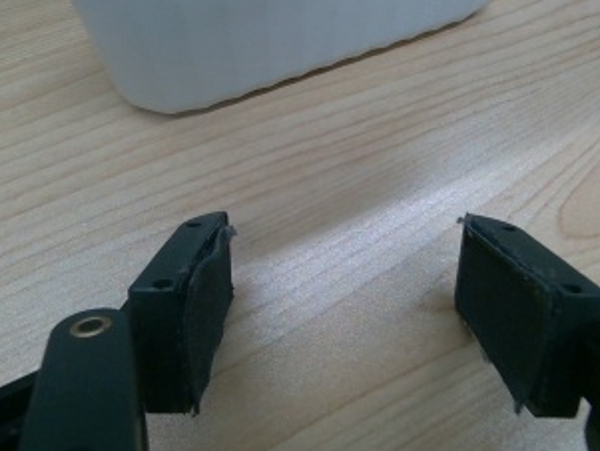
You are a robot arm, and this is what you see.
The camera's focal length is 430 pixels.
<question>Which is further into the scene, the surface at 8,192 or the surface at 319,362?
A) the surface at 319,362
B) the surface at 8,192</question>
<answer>B) the surface at 8,192</answer>
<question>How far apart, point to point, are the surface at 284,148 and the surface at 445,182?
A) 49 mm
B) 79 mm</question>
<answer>A) 49 mm</answer>
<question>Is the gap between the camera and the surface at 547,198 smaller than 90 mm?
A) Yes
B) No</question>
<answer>B) No</answer>
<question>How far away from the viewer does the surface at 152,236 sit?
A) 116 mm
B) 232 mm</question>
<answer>A) 116 mm</answer>
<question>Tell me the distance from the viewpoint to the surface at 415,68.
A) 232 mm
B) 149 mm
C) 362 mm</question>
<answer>B) 149 mm</answer>
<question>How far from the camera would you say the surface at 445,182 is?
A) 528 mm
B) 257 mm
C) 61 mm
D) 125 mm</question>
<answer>D) 125 mm</answer>
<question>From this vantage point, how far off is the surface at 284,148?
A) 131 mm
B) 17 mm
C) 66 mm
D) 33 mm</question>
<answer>A) 131 mm</answer>
